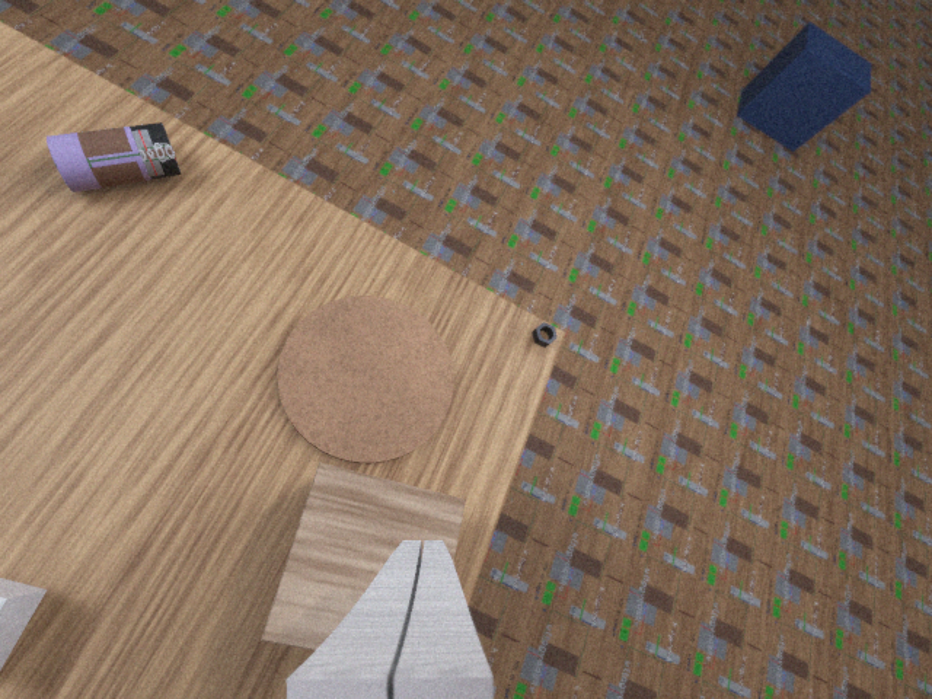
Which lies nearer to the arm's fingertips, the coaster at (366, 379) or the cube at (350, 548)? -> The cube
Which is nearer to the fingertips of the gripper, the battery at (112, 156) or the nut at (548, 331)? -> The nut
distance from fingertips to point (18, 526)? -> 7.0 inches
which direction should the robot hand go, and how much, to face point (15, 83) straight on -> 8.9 inches to the left, 7.6 inches up
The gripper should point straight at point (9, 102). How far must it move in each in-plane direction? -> 8.8 inches to the left, 7.1 inches up
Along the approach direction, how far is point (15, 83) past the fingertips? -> 5.4 inches
